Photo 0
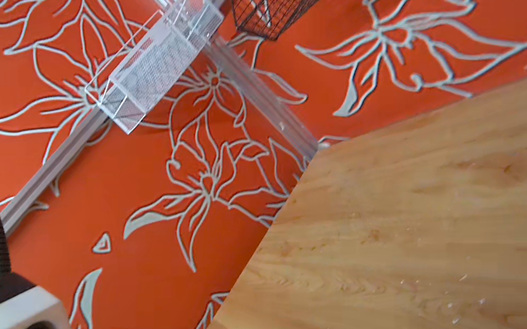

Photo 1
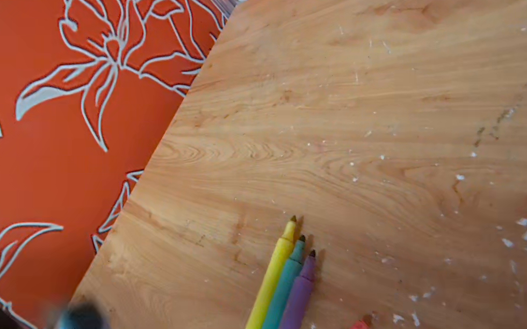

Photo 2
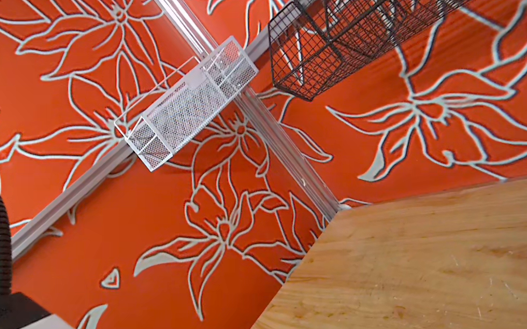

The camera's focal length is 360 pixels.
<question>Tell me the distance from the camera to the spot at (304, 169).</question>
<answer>~35.9 inches</answer>
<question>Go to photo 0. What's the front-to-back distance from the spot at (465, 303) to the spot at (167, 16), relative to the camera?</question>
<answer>~9.7 inches</answer>
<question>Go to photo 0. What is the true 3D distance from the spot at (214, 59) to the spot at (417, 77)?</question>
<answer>~16.3 inches</answer>
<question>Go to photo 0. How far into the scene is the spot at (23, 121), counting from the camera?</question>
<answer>~24.3 inches</answer>
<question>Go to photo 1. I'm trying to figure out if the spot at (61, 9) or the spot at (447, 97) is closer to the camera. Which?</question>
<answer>the spot at (447, 97)</answer>
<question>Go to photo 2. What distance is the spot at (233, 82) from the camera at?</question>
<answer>~28.4 inches</answer>
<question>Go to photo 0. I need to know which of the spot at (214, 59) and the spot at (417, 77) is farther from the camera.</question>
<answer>the spot at (214, 59)</answer>
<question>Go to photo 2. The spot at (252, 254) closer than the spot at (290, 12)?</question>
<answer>no</answer>
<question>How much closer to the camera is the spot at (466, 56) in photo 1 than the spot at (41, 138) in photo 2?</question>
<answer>10.3 inches</answer>
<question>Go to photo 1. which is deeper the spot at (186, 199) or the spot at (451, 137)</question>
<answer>the spot at (186, 199)</answer>
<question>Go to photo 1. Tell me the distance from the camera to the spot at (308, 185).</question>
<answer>~15.3 inches</answer>
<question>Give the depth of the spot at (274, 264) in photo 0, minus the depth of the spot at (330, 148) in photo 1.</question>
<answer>11.3 inches</answer>
